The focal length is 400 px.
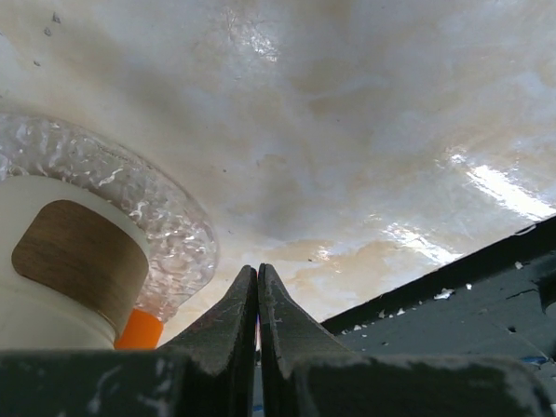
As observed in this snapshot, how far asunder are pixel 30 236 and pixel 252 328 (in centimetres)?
8.4

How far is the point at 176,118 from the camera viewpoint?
4.49 inches

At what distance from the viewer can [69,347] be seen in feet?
0.390

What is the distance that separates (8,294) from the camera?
4.46 inches

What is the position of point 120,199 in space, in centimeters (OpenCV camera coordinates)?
(-5.8, -0.3, 14.7)

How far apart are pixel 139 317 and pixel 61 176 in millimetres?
97

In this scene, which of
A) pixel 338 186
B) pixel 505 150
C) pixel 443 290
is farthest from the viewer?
pixel 443 290

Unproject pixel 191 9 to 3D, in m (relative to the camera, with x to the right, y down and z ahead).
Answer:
(-0.019, -0.043, 0.088)

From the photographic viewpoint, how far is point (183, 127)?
0.116m

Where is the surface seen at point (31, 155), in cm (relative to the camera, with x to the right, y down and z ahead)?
(-8.6, -1.8, 13.8)

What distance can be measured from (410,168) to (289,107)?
37 mm

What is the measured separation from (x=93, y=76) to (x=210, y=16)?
0.041 meters

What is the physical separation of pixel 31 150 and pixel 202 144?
0.064 m

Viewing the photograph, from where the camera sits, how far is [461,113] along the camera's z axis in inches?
3.73

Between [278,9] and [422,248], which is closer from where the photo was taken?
[278,9]

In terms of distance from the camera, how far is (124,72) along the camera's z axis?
105 millimetres

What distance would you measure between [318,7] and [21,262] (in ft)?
0.362

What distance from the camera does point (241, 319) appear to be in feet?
0.299

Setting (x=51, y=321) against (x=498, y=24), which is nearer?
(x=498, y=24)

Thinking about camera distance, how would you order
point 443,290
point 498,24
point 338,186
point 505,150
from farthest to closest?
1. point 443,290
2. point 338,186
3. point 505,150
4. point 498,24

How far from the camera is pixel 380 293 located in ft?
0.556

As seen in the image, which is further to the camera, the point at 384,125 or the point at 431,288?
the point at 431,288

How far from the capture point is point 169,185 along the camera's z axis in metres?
0.137
